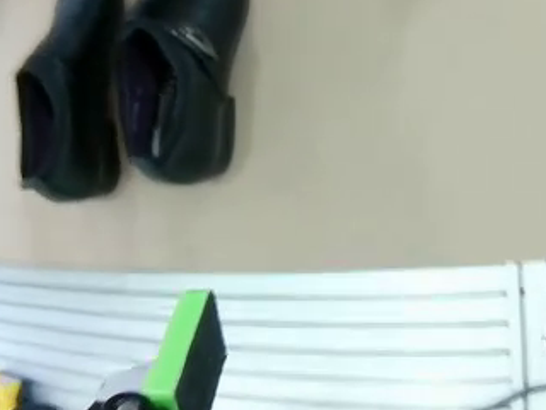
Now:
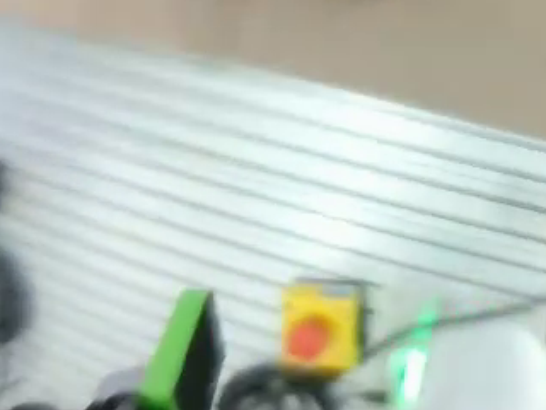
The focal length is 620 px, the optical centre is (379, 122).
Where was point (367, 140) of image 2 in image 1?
[294, 301]
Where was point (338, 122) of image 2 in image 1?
[266, 290]
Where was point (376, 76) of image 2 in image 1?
[241, 249]
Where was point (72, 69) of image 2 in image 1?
[57, 288]
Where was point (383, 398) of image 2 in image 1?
out of view
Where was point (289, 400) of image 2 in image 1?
out of view
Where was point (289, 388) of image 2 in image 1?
out of view
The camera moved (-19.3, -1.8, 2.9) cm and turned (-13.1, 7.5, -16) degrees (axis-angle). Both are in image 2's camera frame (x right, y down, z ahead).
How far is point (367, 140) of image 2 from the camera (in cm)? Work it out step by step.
Match in image 1: (294, 301)
Lens distortion: too large to triangulate
Depth by eye ≈ 62.3 cm
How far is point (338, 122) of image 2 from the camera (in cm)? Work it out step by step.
Match in image 1: (266, 290)
Lens distortion: too large to triangulate
Depth by eye ≈ 62.6 cm
